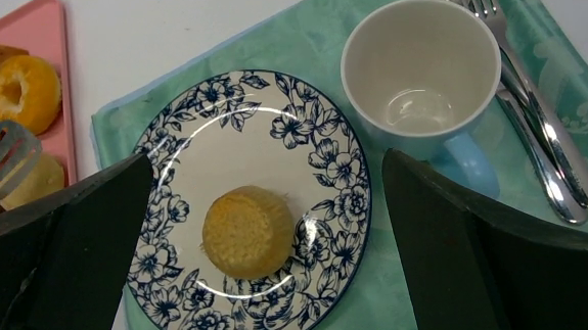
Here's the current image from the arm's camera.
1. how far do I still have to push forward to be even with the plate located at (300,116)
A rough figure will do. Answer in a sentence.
The approach depth from the fingertips to the plate located at (300,116) is about 5 in.
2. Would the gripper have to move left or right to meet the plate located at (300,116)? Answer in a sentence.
For alignment with the plate located at (300,116), the direction of travel is right.
